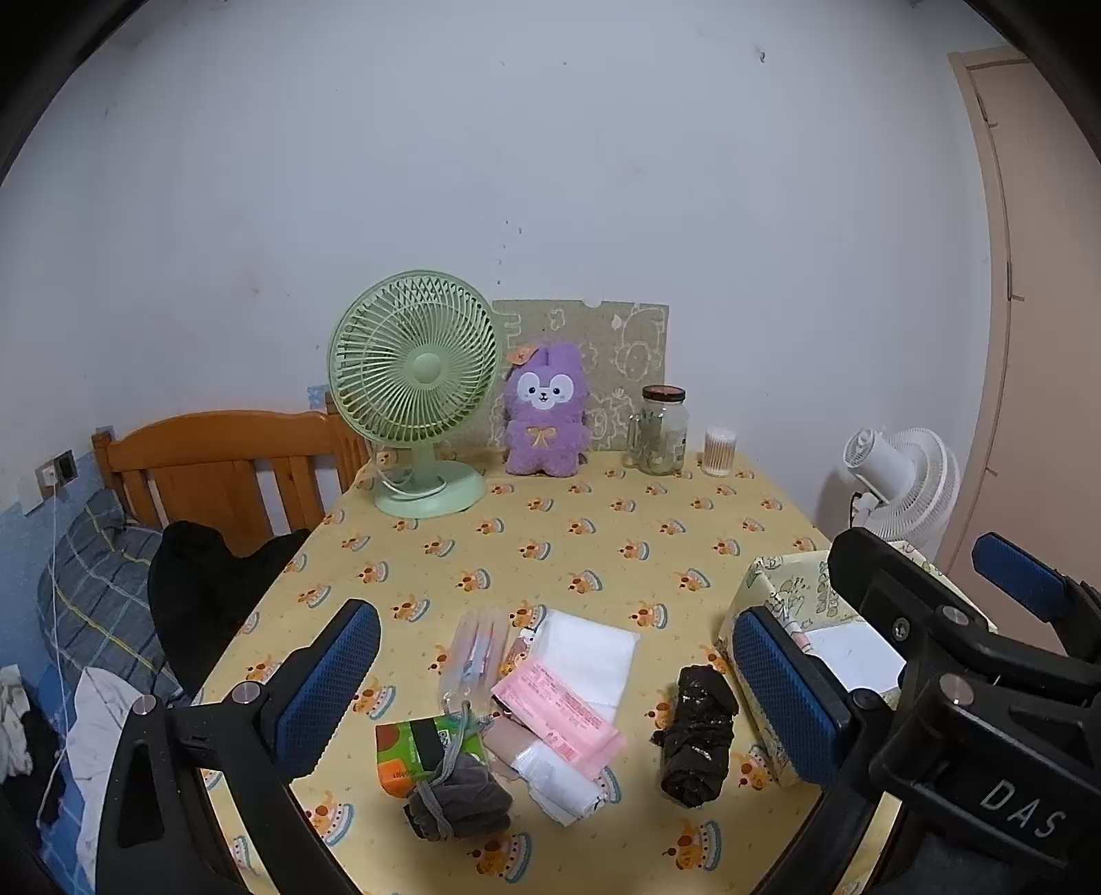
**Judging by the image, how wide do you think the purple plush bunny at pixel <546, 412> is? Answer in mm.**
128 mm

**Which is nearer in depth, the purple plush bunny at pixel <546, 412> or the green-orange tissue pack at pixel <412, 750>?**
the green-orange tissue pack

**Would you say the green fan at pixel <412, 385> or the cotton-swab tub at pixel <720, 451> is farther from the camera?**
the cotton-swab tub

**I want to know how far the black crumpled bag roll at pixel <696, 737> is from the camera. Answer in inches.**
9.1 in

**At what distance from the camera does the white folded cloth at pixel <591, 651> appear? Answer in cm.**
27.8 cm

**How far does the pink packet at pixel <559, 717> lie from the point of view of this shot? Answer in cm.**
25.0 cm

